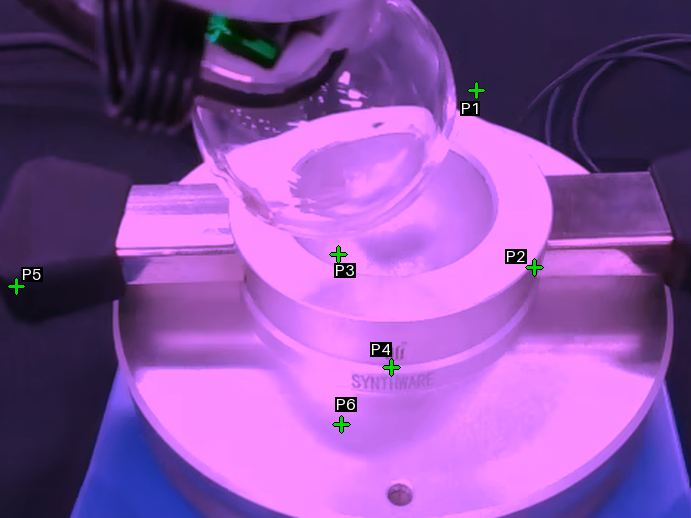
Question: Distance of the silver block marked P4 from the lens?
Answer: 0.200 m

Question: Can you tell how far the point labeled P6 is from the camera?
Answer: 0.202 m

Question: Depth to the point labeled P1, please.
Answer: 0.442 m

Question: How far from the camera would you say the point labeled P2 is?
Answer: 0.203 m

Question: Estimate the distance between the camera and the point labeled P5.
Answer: 0.202 m

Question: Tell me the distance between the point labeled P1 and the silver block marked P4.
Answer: 0.271 m

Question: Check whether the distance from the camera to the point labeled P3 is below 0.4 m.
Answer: yes

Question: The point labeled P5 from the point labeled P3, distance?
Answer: 0.075 m

